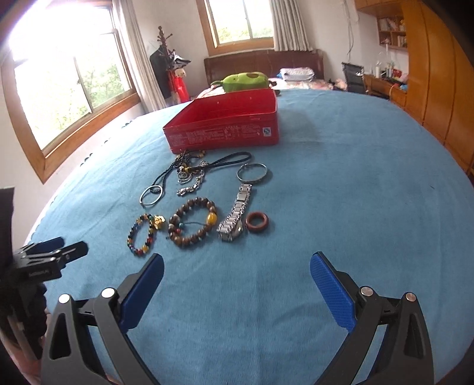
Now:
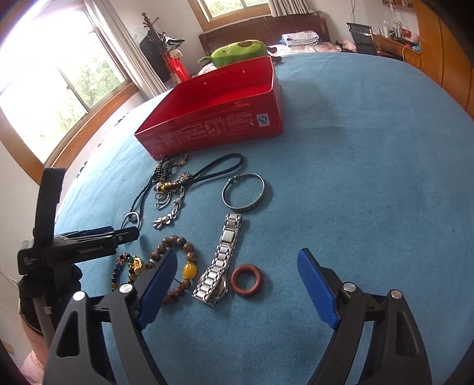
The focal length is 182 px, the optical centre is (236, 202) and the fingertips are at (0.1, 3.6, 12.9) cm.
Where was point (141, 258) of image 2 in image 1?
[164, 215]
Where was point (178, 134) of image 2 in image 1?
[201, 134]
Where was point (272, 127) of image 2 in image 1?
[272, 137]
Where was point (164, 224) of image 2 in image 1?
[187, 192]
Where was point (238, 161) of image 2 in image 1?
[247, 156]
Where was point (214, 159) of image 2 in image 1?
[228, 154]
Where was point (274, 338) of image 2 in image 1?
[280, 259]
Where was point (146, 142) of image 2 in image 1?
[172, 137]
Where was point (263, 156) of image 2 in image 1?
[264, 155]
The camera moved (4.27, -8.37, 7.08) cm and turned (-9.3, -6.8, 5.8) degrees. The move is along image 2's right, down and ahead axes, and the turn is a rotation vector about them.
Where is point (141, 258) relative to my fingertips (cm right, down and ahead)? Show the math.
In image 1: (164, 215)
Lens distortion: too large to triangulate
Depth by eye ≈ 20.1 cm
Right of the camera ≈ -12.1 cm
Down from the camera ≈ 7.2 cm
From the fingertips = (right, down, depth) - fingertips = (-12.1, 7.2, 20.1) - (0.1, 3.6, 12.9) = (-12.2, 3.6, 7.2) cm
Between the fingers? no
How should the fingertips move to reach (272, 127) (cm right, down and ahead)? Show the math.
In image 1: (272, 137)
Lens distortion: small
Without the rotation = (272, 137) rotated by (9.3, 6.8, -5.8) degrees = (290, 94)
Shift in y = 94 - 127 = -33 px
Pixels from centre = 94 - 202 = -108 px
Depth = (focal length * move down - pixels from centre * move ahead) / shift = (182 * (-8.37) - (-108) * 7.08) / (-33) = (-1523.34 - (-764.64)) / (-33) = -758.7 / (-33) = 23.0 cm
Right of the camera ≈ 4.8 cm
Down from the camera ≈ -10.1 cm
From the fingertips = (right, down, depth) - fingertips = (4.8, -10.1, 23.0) - (0.1, 3.6, 12.9) = (4.7, -13.7, 10.1) cm
Between the fingers? no
